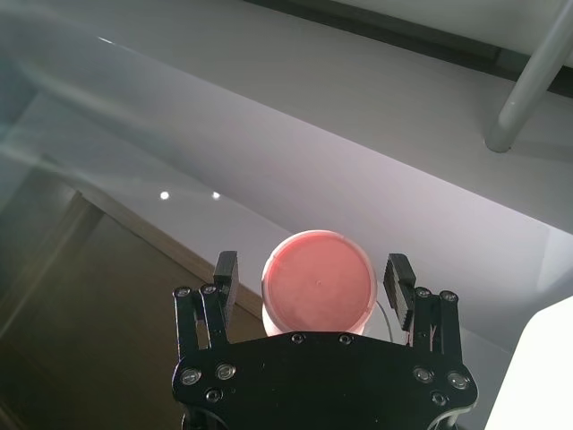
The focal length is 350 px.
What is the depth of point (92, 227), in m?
1.377
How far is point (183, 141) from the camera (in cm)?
116.7
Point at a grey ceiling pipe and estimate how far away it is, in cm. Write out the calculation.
Pixel: (548, 58)
Opposite edges: (524, 70), (548, 85)
Size in pixels = sqrt((548 - 524)^2 + (85 - 70)^2) = 28 px
Actual size ≈ 4.5 cm
Depth = focal length * actual size / size in pixels = 350 * 4.5 / 28 = 56.2 cm
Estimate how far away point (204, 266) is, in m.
1.235
